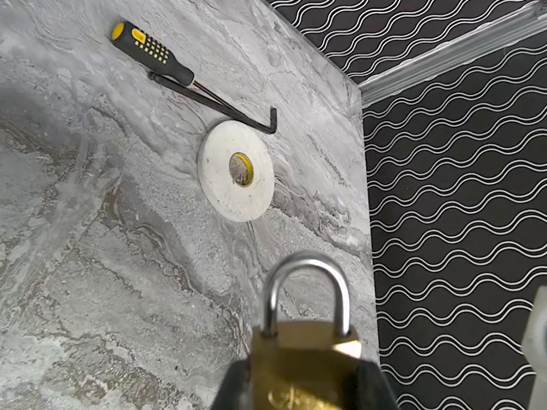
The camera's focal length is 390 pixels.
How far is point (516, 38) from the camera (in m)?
0.717
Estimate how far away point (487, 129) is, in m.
0.702
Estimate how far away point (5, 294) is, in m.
0.280
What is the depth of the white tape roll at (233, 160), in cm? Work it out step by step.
True size ≈ 11.9 cm
Edges: (235, 121), (235, 221)
Size in pixels = 221 − 121 = 100 px
Distance from the camera = focal length × true size ÷ size in pixels = 390 × 11.9 ÷ 100 = 46.4 cm
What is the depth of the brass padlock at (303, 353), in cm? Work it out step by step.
True size ≈ 2.4 cm
Edges: (251, 347), (358, 360)
Size in pixels = √((358 − 251)² + (360 − 347)²) = 108 px
Distance from the camera = focal length × true size ÷ size in pixels = 390 × 2.4 ÷ 108 = 8.7 cm
